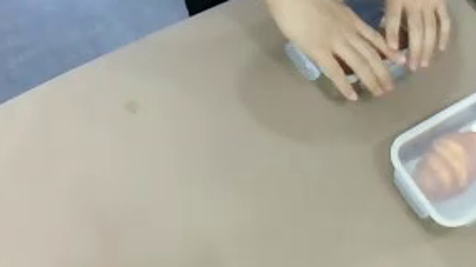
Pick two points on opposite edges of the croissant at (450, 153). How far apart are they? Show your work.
True span: about 7.2 cm
Endpoints: (436, 139), (475, 178)
Apparent span = sqrt((475 - 436)^2 + (178 - 139)^2) = 55 px
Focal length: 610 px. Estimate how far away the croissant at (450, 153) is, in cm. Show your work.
Distance from the camera = focal length * true span / apparent span = 610 * 7.2 / 55 = 79.9 cm
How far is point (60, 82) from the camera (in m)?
0.81
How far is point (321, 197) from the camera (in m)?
0.75
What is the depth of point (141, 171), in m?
0.75
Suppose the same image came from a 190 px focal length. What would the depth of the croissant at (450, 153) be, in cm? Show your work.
Distance from the camera = focal length * true span / apparent span = 190 * 7.2 / 55 = 24.9 cm
